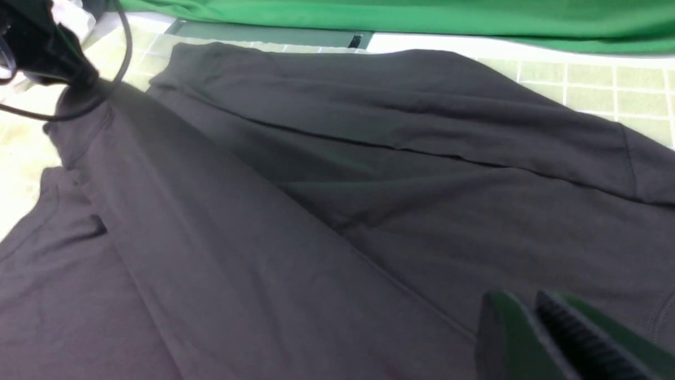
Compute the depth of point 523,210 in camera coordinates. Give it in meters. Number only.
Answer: 0.444
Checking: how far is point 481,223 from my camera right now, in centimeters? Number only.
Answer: 44.3
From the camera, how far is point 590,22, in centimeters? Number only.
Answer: 57.7
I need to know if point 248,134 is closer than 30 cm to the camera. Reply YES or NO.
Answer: NO
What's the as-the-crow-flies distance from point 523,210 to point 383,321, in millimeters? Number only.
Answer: 162
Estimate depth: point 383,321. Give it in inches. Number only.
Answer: 15.6
